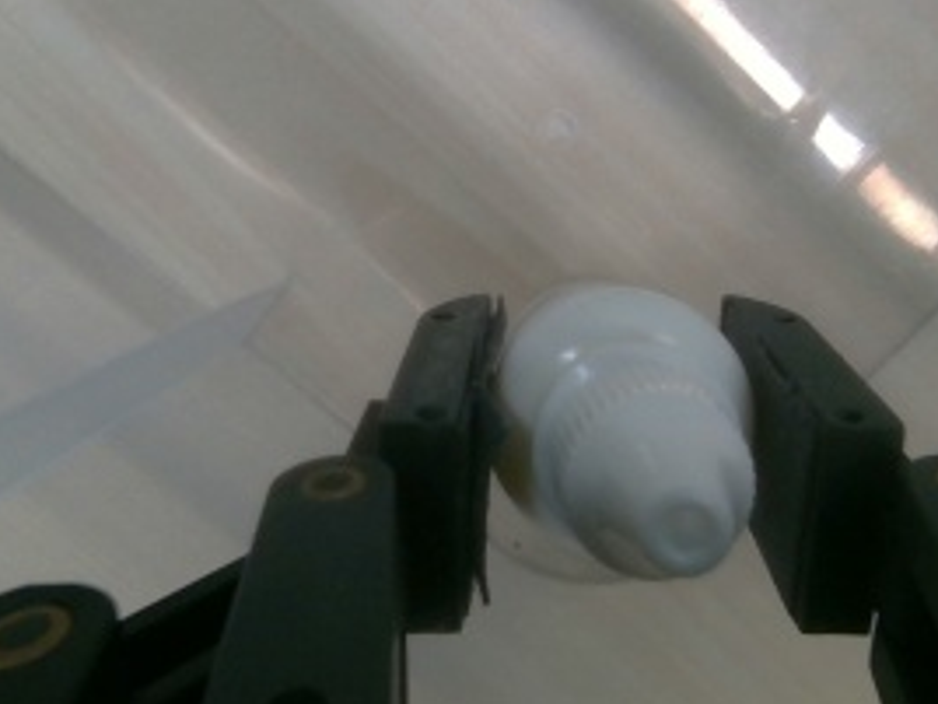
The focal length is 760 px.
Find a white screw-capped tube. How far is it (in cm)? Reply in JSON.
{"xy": [624, 450], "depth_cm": 7.1}
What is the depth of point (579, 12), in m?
0.13
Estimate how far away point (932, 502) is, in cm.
6.6
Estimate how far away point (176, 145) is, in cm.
13.6
